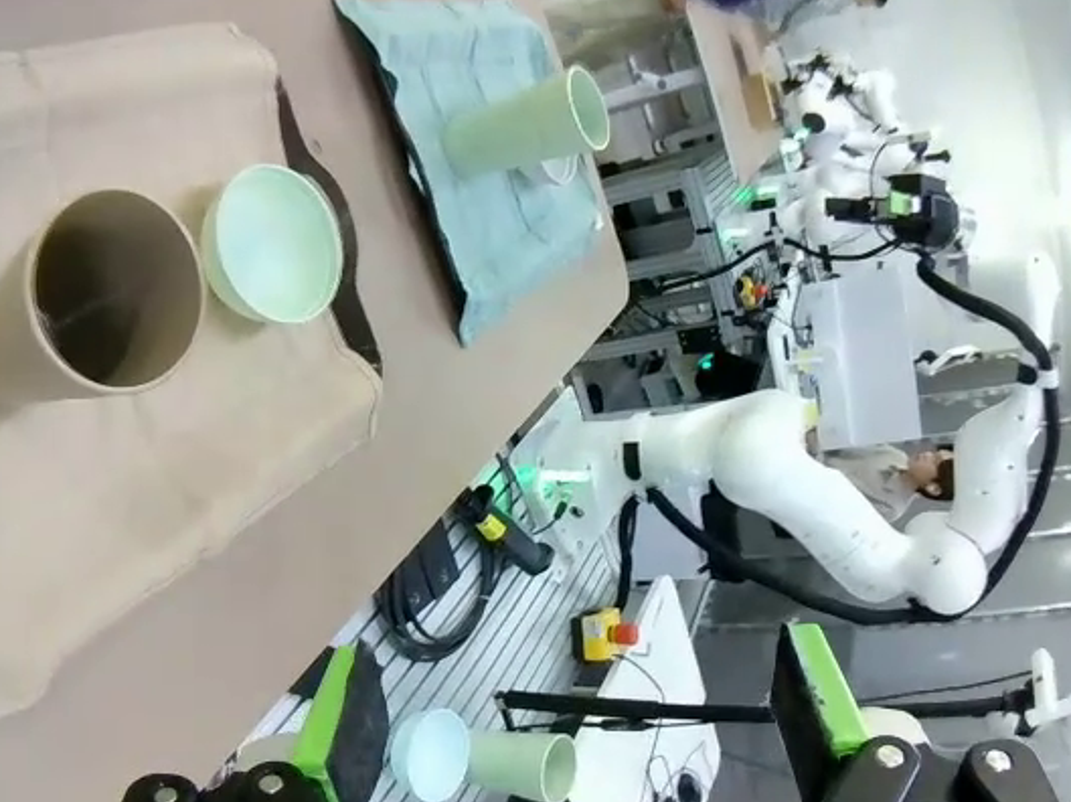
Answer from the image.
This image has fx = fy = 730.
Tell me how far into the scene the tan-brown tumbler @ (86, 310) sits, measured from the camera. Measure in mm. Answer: Its depth is about 327 mm.
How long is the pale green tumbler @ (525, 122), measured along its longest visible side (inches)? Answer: About 6.8 in, I think.
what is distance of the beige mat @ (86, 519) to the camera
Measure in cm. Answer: Looks like 37.3 cm.
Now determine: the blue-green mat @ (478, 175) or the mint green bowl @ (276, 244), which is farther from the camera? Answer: I'd go with the blue-green mat.
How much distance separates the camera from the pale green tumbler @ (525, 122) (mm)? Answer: Estimated at 679 mm.
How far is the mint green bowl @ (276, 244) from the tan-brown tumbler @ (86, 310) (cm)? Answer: Roughly 18.4 cm in a straight line.
